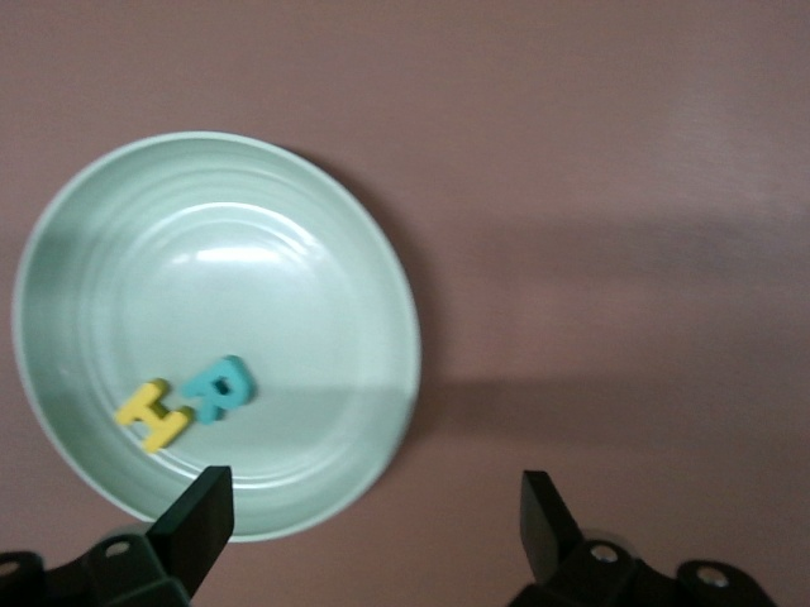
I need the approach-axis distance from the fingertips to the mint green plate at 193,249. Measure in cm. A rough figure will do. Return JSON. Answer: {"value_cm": 9}
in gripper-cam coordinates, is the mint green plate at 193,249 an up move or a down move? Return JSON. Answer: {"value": "up"}
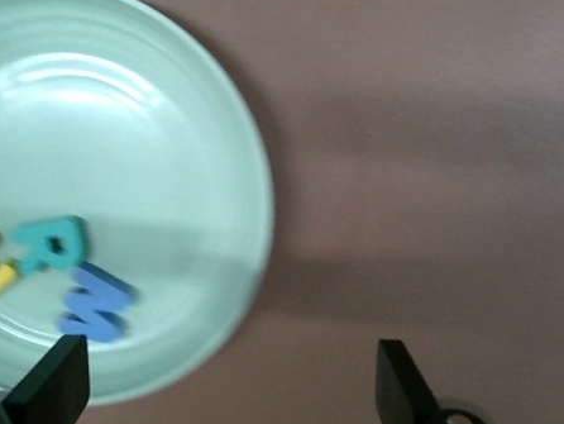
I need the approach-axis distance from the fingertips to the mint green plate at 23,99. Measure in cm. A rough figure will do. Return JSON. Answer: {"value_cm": 8}
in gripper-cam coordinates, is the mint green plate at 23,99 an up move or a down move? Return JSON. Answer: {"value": "up"}
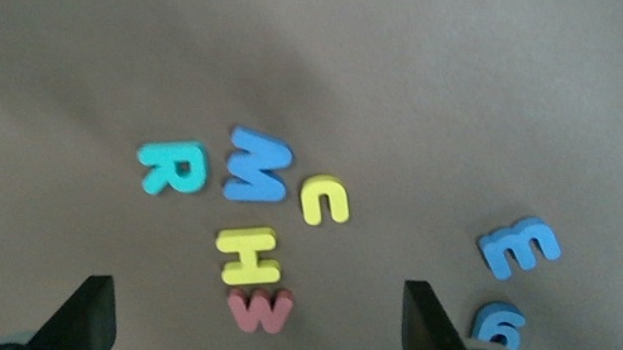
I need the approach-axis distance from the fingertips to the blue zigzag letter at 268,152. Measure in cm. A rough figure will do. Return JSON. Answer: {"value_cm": 9}
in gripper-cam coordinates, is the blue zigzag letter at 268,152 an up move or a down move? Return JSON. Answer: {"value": "up"}
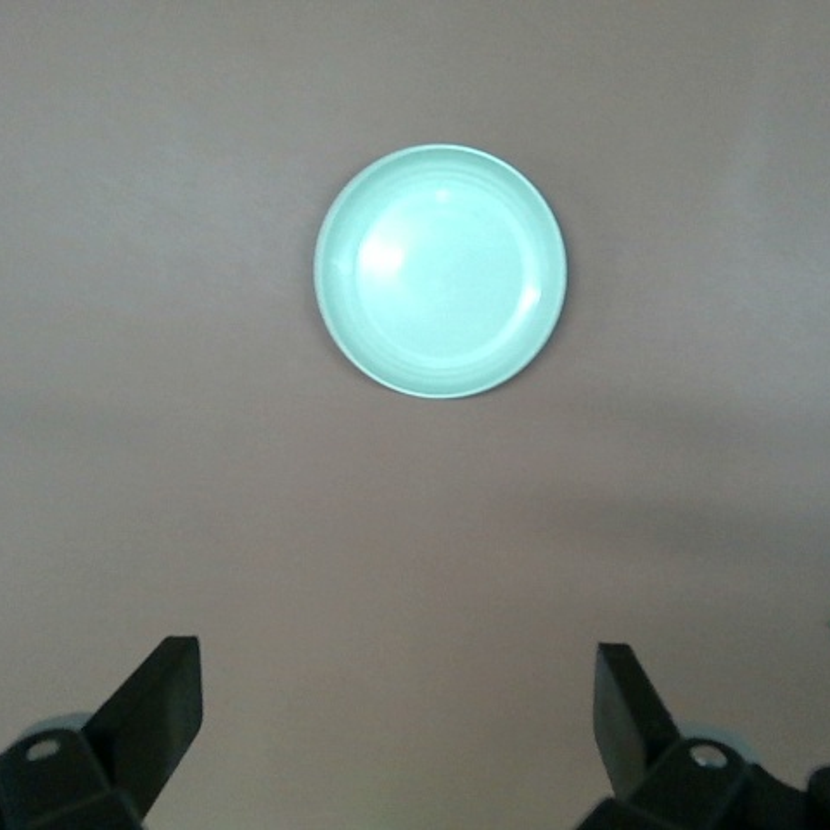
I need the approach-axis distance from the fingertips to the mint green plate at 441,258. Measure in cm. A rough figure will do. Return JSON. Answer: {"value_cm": 41}
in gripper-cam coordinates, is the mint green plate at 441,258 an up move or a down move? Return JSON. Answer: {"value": "up"}
